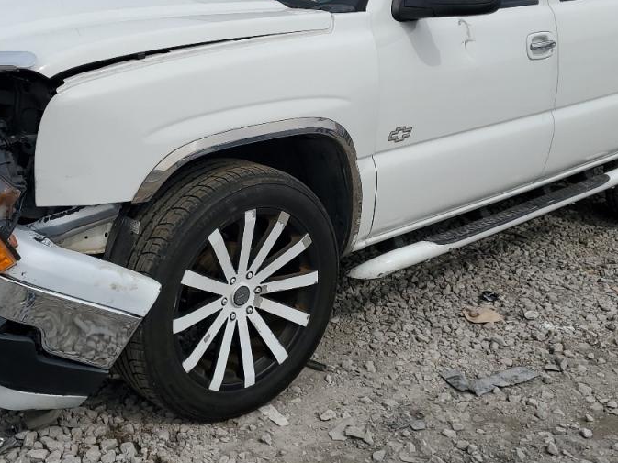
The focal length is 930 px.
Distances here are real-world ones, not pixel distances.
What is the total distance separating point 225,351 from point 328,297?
1.52 feet

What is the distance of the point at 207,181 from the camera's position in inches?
114

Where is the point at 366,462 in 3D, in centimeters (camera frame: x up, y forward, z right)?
(-75, 308, 19)

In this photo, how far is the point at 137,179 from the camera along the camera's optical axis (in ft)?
8.79

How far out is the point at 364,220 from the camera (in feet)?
11.4

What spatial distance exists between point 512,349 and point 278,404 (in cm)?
112

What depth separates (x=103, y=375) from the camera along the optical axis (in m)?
2.81

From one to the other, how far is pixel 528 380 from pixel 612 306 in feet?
3.20

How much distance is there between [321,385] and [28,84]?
5.31 feet

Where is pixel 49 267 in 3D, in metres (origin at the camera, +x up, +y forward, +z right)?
(-0.10, 2.56, -0.72)

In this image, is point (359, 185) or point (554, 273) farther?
point (554, 273)

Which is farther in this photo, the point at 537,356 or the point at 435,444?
the point at 537,356

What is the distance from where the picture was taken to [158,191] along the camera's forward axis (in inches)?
110

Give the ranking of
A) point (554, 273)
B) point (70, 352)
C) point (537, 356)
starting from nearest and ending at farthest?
1. point (70, 352)
2. point (537, 356)
3. point (554, 273)

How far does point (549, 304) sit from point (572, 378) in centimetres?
75

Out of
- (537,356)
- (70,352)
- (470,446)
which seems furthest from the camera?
(537,356)

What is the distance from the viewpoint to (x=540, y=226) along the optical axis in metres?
5.53

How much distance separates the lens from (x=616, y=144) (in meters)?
4.90

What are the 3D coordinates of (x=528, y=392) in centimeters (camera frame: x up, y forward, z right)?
(-61, 360, 83)

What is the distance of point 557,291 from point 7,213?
2.94m

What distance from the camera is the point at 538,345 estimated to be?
4011mm

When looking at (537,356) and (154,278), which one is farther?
(537,356)

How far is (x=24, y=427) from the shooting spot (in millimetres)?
3097
